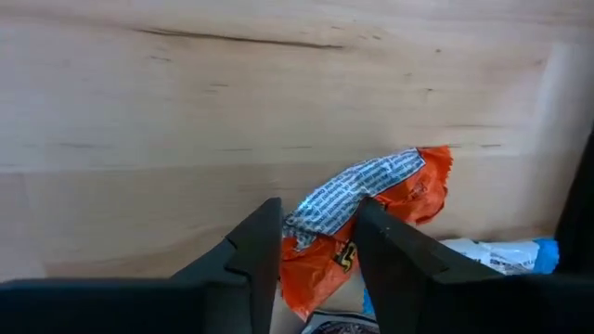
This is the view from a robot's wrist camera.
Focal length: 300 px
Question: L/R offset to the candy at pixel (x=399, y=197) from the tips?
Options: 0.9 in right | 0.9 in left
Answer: 0.9 in right

